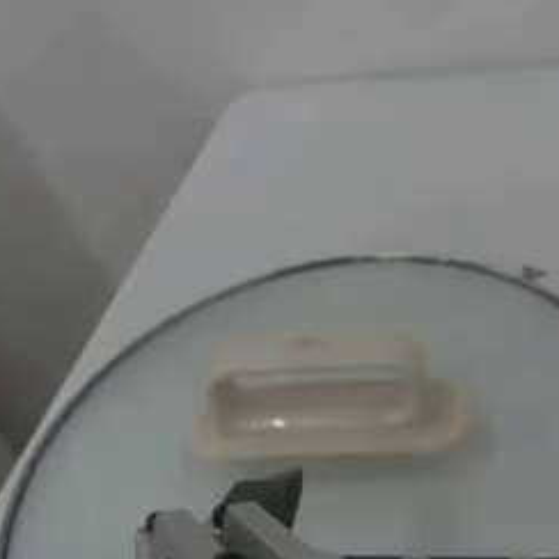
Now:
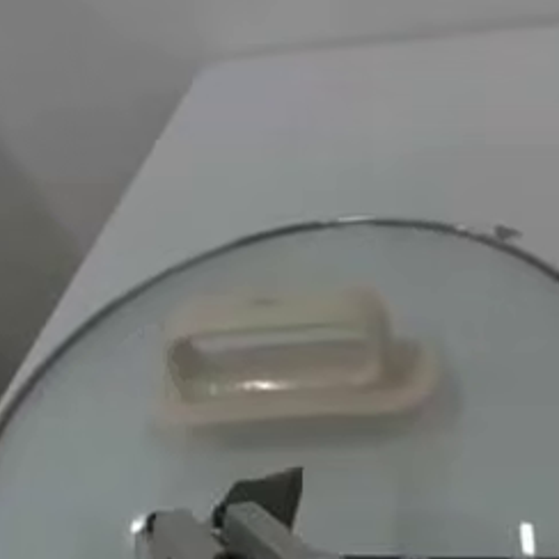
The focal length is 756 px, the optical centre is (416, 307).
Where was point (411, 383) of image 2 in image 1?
[446, 424]
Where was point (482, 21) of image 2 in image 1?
[509, 61]
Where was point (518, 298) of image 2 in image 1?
[547, 340]
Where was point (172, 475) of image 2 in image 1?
[209, 505]
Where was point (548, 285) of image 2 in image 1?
out of view
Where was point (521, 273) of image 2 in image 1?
[550, 315]
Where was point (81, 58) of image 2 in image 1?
[116, 85]
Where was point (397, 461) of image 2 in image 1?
[429, 499]
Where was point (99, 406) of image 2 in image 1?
[136, 434]
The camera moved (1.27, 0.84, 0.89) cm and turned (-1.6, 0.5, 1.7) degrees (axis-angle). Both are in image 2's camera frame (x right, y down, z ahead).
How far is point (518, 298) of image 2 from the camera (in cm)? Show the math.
Same point in image 1: (547, 340)
Lens distortion: small
With the camera's turn undone = (547, 340) rotated by (1.6, -0.5, -1.7) degrees = (541, 315)
Disparity in x = 541 - 518 = 23 px
Pixels from centre = 541 - 416 = 125 px
Depth = (focal length × move right - pixels from centre × move ahead) / disparity = (756 × 1.27 - 125 × 0.89) / 23 = (960.12 - 111.25) / 23 = 848.87 / 23 = 36.9 cm
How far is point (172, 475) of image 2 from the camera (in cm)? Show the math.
Same point in image 1: (209, 505)
Lens distortion: small
With the camera's turn undone = (209, 505) rotated by (1.6, -0.5, -1.7) degrees = (209, 489)
Disparity in x = 209 - 172 = 37 px
Pixels from centre = 209 - 416 = -207 px
Depth = (focal length × move right - pixels from centre × move ahead) / disparity = (756 × 1.27 - (-207) × 0.89) / 37 = (960.12 - (-184.23)) / 37 = 1144.35 / 37 = 30.9 cm
